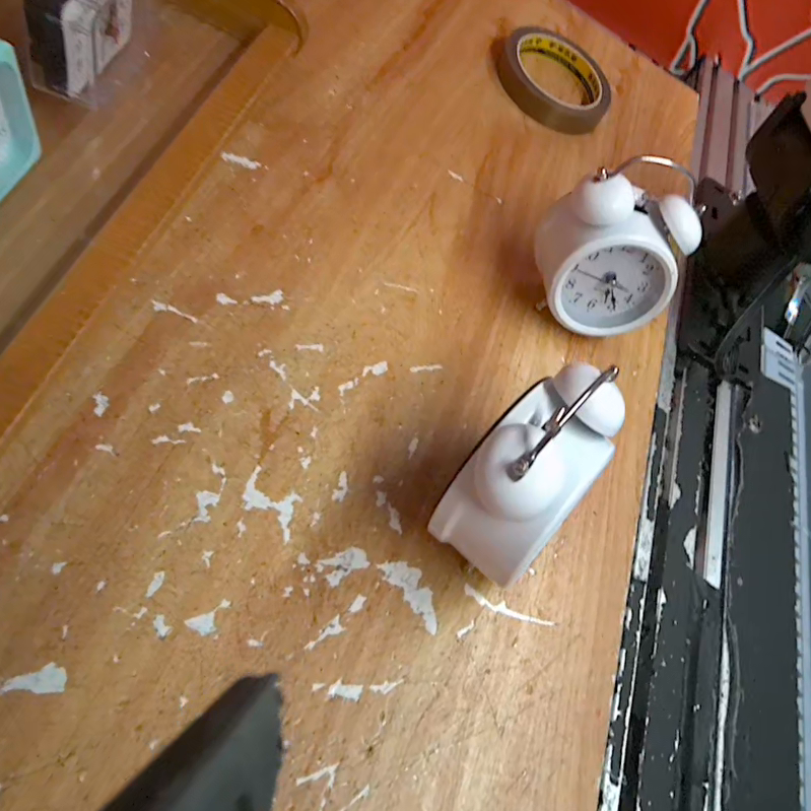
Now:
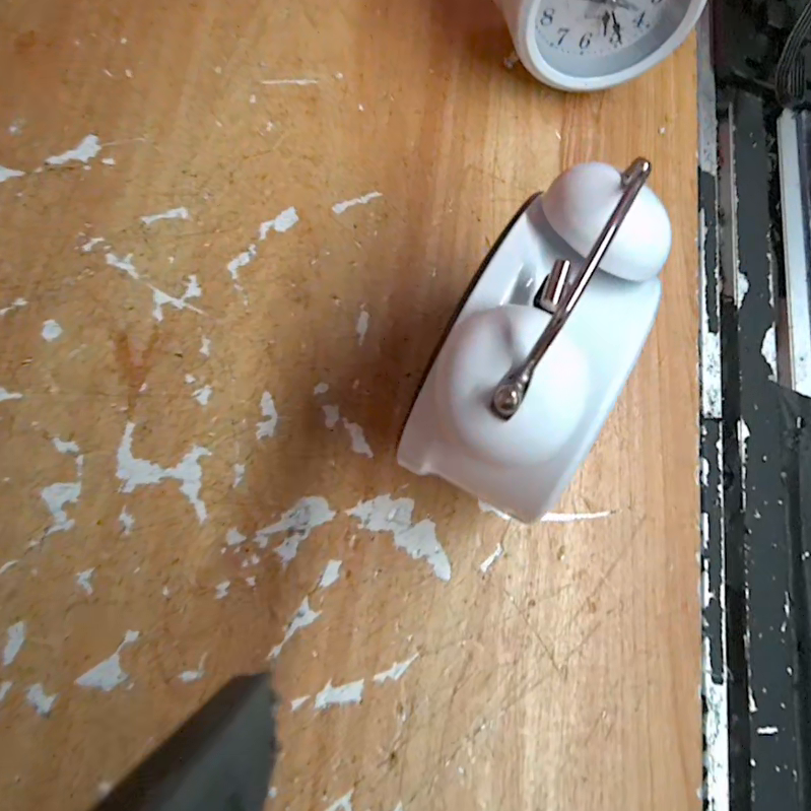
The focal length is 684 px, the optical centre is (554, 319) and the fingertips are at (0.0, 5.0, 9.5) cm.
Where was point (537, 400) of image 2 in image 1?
[535, 476]
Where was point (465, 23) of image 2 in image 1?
[516, 277]
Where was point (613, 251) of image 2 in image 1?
[589, 407]
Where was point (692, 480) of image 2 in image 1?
[618, 621]
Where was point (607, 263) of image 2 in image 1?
[584, 414]
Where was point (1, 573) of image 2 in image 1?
[160, 537]
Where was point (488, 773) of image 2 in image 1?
[433, 787]
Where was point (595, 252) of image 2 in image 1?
[578, 407]
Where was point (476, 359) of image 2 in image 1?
[504, 446]
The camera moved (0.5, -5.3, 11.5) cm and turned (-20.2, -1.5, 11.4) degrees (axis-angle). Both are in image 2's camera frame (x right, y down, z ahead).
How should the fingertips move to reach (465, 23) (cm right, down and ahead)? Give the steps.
Same point in image 1: (516, 277)
Lens distortion: small
Corrected for the turn = (516, 277) rotated by (20.2, 1.5, -11.4) degrees = (498, 28)
Shift in x = 498 - 465 = 33 px
Pixels from centre = 498 - 554 = -56 px
Depth = (focal length * move right - pixels from centre * move ahead) / shift = (684 * 0.5 - (-56) * 11.5) / 33 = (342 - (-644)) / 33 = 986 / 33 = 29.9 cm
Right of the camera ≈ -3.9 cm
Down from the camera ≈ -12.1 cm
Offset = (right, down, depth) - fingertips = (-3.9, -12.1, 29.9) - (0.0, 5.0, 9.5) = (-3.9, -17.1, 20.4) cm
Is that point where the fingertips would close? no
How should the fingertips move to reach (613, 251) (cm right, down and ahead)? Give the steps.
Same point in image 1: (589, 407)
Lens distortion: small, but non-square pixels can throw off triangulation
Depth by eye ≈ 16.6 cm
Right of the camera = (x - centre x) * depth / focal length = (613 - 554) * 16.6 / 684 = 1.4 cm
Down from the camera = (y - centre y) * depth / focal length = (251 - 319) * 16.6 / 684 = -1.7 cm
Offset = (right, down, depth) - fingertips = (1.4, -1.7, 16.6) - (0.0, 5.0, 9.5) = (1.4, -6.7, 7.1) cm
Is that point where the fingertips would close? no
